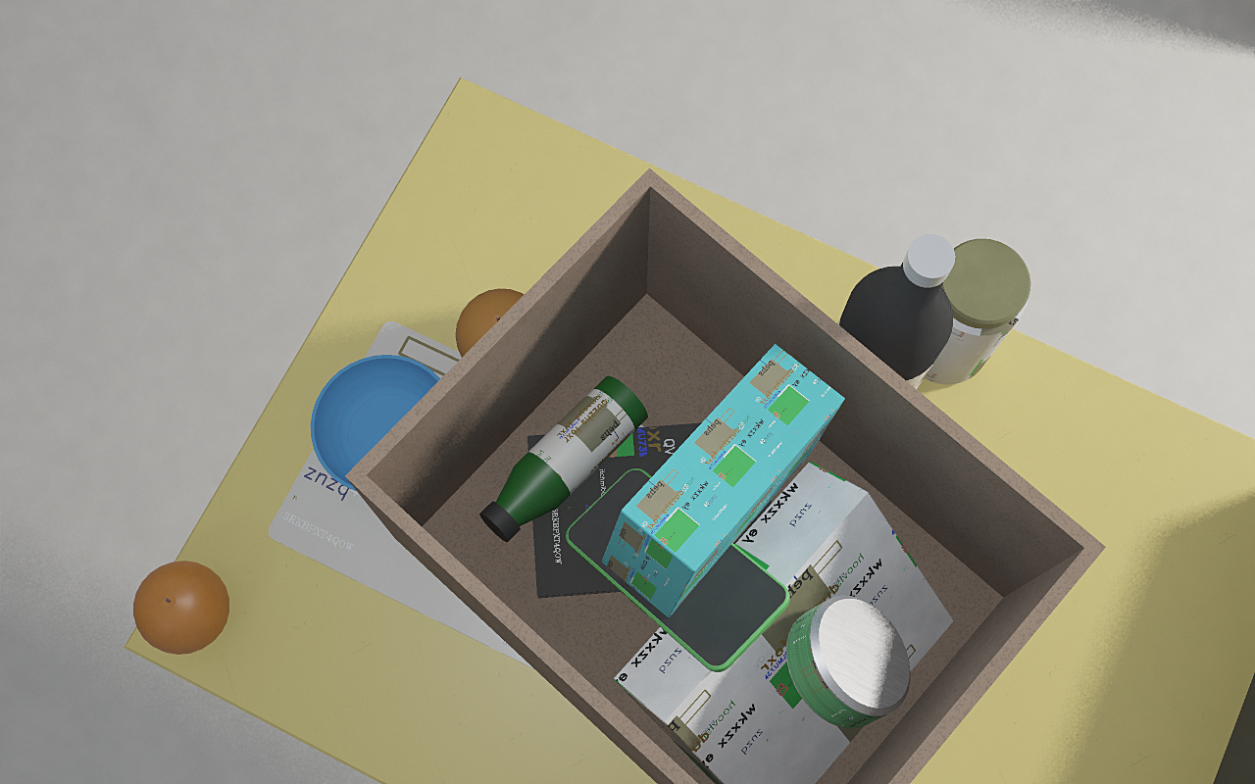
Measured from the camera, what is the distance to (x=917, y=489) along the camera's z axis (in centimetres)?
112.2

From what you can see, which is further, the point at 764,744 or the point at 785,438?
the point at 764,744

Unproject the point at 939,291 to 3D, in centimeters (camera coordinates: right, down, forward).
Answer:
(21.3, -6.9, 101.2)

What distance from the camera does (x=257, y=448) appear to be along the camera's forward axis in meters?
1.212

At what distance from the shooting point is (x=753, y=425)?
97.5 cm

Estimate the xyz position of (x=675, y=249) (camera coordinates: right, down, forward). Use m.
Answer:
(0.035, -0.106, 1.103)

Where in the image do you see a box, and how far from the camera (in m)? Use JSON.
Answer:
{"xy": [757, 691], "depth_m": 1.024}

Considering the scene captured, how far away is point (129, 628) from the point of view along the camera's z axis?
1806 mm

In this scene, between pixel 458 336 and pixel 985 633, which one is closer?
pixel 985 633

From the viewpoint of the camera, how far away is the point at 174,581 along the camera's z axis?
1.117m

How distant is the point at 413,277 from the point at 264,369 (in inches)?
27.89

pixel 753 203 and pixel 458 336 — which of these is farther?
pixel 753 203

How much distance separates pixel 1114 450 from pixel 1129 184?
2.851 feet

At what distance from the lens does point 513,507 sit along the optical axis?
1095 mm

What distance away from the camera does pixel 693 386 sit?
122.1cm

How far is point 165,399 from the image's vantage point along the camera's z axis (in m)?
1.888

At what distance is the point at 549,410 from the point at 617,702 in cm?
24.2

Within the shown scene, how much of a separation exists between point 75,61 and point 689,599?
142.0 centimetres
